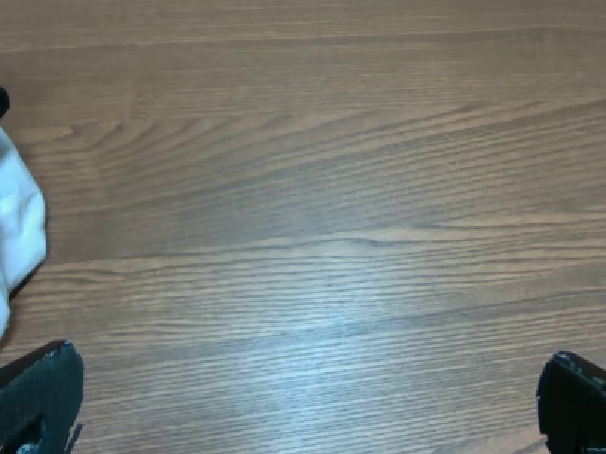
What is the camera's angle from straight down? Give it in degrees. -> 25
